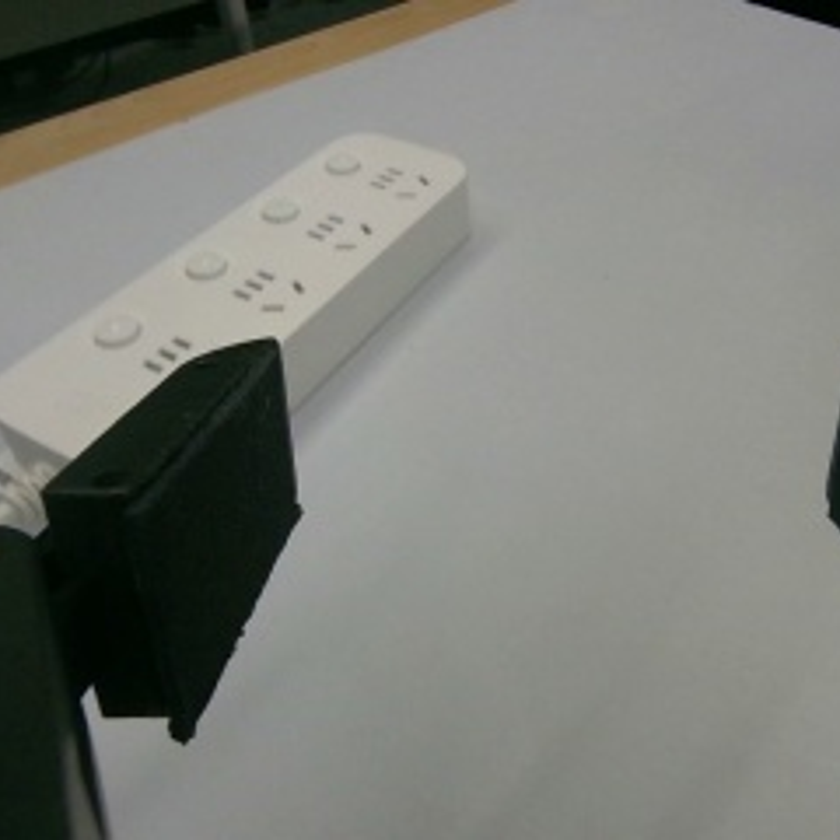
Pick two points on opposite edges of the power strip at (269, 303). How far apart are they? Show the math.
Physical size ~ 20.4 cm
Edge pixels: (24, 475), (463, 168)
Apparent size = sqrt((463 - 24)**2 + (475 - 168)**2) = 536 px
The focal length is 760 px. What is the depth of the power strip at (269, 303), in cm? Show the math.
Depth = focal length * physical size / apparent size = 760 * 20.4 / 536 = 28.9 cm
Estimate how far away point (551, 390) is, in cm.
28.5
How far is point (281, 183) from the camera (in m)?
0.319
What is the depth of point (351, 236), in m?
0.295
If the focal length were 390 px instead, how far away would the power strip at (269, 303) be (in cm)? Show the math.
Depth = focal length * physical size / apparent size = 390 * 20.4 / 536 = 14.8 cm
